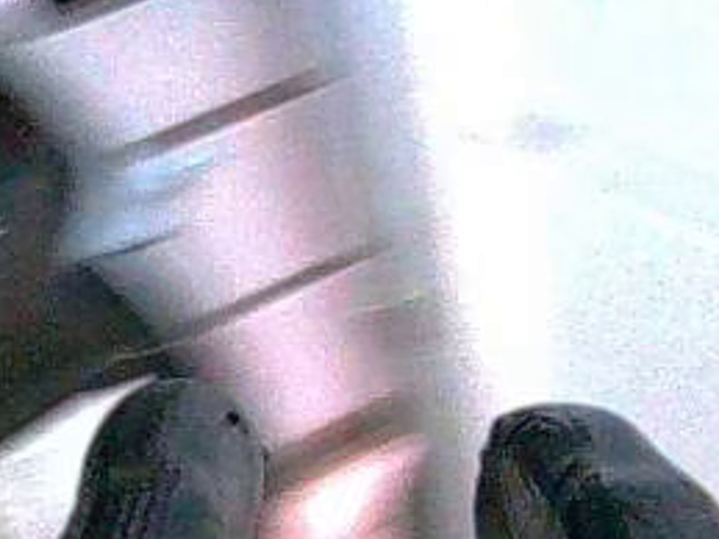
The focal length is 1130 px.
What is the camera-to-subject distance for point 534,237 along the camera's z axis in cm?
30.2

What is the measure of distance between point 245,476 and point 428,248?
0.239 m

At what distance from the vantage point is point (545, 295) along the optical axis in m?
0.310

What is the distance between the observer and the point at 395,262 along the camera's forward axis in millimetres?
338

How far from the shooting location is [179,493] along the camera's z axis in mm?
78

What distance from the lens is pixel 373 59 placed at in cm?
30.5

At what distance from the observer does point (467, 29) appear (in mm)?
283

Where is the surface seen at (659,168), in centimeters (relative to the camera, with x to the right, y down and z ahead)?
(6.6, -2.2, 25.5)

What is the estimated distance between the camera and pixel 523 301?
0.318 metres

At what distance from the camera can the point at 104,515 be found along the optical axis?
2.88 inches

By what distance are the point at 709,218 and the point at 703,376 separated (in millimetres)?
44

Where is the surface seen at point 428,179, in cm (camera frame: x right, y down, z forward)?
(1.9, -2.5, 31.7)

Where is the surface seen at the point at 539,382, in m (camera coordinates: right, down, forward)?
(0.052, 0.033, 0.330)

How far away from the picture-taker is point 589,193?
0.278 m
